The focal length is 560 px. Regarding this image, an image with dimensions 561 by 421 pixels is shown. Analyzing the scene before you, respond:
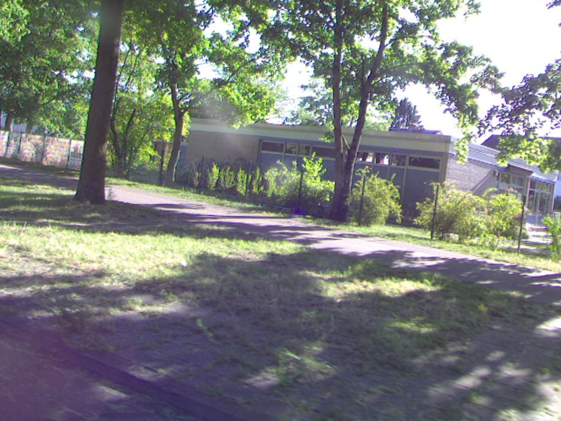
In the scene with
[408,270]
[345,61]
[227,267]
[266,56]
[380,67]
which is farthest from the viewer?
[266,56]

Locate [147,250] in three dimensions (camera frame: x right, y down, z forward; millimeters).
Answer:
(-1918, 564, 8612)

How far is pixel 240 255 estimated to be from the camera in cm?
953

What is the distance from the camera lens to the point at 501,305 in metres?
7.38

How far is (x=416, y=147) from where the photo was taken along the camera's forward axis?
78.4ft

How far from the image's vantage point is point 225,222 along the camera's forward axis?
48.0ft

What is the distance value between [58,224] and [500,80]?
47.7ft

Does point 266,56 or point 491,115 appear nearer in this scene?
point 491,115

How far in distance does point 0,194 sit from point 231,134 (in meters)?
17.8

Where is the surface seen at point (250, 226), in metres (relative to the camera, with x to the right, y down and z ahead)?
(-0.70, 0.38, 14.25)

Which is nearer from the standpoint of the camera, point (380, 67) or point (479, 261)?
point (479, 261)

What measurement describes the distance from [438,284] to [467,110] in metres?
10.2

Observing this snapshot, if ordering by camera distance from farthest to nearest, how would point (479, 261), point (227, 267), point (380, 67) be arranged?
1. point (380, 67)
2. point (479, 261)
3. point (227, 267)

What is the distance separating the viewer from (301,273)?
8535 mm

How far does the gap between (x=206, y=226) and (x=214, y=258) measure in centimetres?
471

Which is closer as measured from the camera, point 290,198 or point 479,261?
point 479,261

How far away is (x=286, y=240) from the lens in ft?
40.4

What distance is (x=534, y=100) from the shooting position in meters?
14.4

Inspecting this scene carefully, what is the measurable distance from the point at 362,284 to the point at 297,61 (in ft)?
54.8

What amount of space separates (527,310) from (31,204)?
33.8 feet

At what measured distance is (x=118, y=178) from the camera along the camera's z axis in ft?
87.6

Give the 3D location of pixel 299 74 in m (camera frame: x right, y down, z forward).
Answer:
(0.78, -5.18, 22.16)

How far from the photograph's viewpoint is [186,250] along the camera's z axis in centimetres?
891
